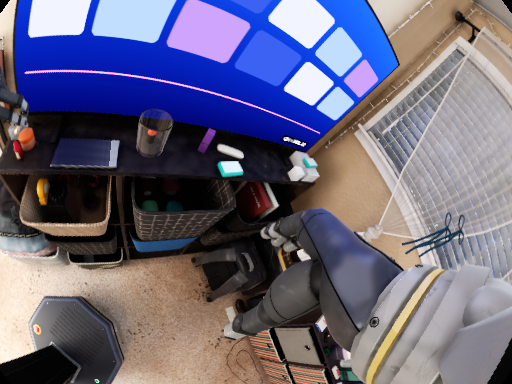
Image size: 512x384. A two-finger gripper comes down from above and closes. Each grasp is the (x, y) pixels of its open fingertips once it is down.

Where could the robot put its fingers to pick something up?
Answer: [[216, 162], [240, 179]]

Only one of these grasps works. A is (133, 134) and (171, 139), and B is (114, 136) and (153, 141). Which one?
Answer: A

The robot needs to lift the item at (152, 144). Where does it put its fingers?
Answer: [[134, 133], [170, 140]]

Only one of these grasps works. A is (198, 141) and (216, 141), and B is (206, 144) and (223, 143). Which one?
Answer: A

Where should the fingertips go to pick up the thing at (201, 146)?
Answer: [[197, 137], [216, 142]]

